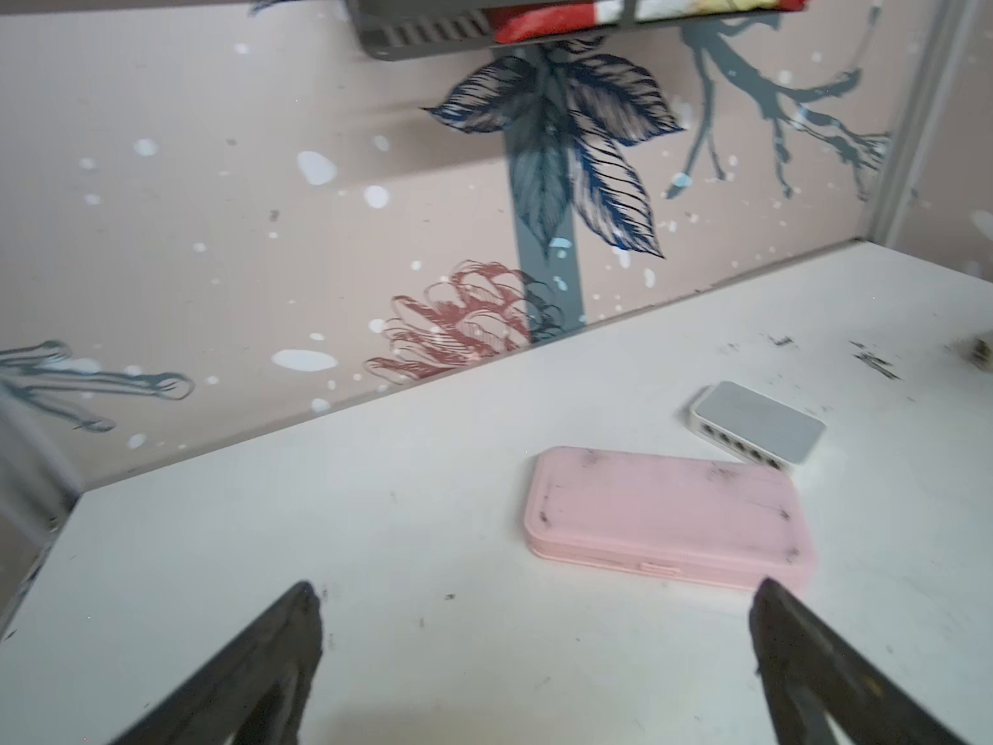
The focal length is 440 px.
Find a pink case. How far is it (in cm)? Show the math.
Pixel: (666, 515)
Endpoints: (526, 498), (809, 535)
Size in the image = sqrt((809 - 526)**2 + (535 - 498)**2) = 285 px
True size ~ 20.4 cm
Depth = focal length * true size / size in the image = 440 * 20.4 / 285 = 31.5 cm
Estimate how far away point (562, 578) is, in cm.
32.6
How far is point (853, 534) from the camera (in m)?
0.33
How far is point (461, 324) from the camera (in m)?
0.57
